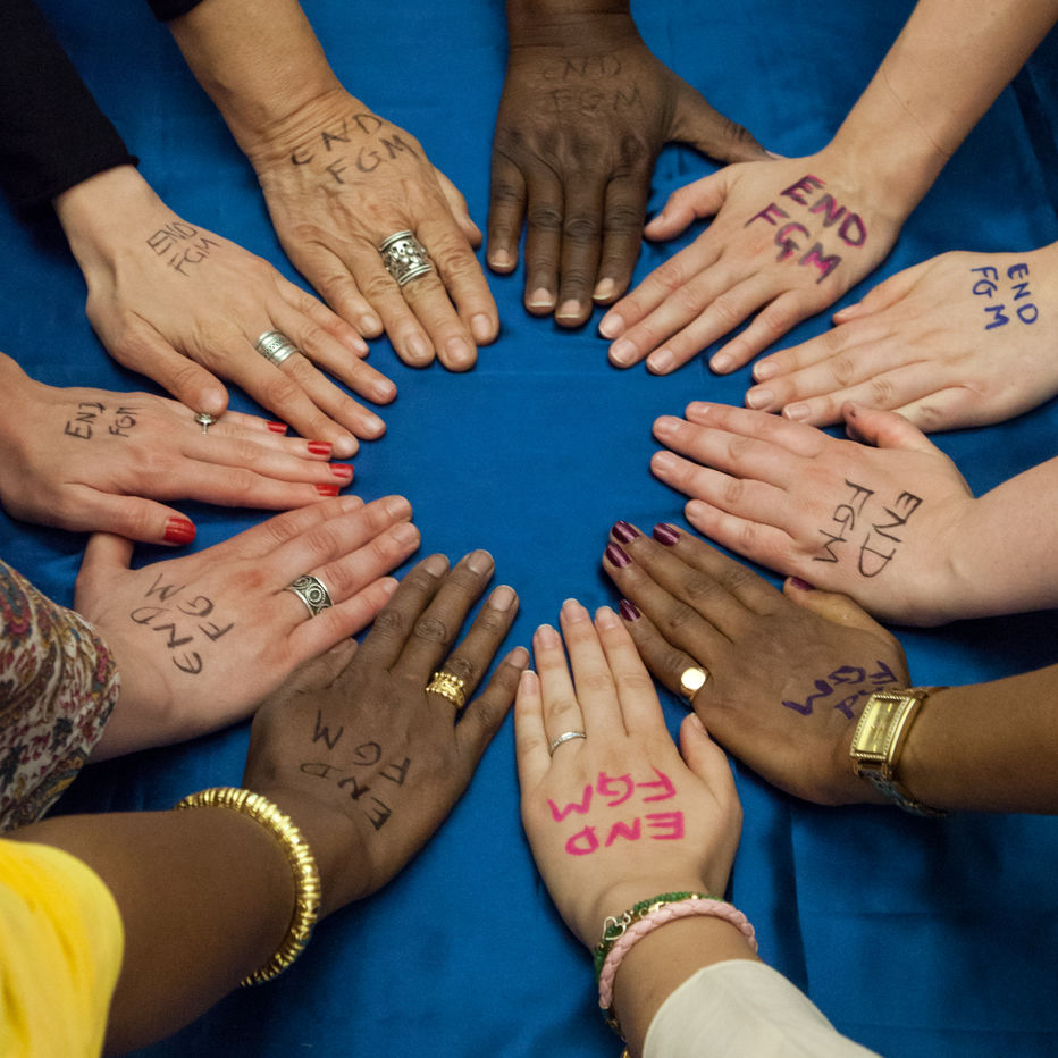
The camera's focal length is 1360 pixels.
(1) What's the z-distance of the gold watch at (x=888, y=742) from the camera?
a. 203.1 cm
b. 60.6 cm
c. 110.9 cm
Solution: b
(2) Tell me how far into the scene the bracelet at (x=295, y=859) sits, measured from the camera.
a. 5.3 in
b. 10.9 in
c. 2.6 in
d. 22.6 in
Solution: d
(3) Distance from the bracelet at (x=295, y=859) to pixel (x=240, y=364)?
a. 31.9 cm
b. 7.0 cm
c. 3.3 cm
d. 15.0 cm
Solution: a
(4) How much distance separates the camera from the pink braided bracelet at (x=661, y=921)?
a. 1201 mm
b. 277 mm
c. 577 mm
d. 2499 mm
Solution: c
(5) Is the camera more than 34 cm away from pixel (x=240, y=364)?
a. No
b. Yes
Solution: b
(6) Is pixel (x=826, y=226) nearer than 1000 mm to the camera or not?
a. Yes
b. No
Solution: a
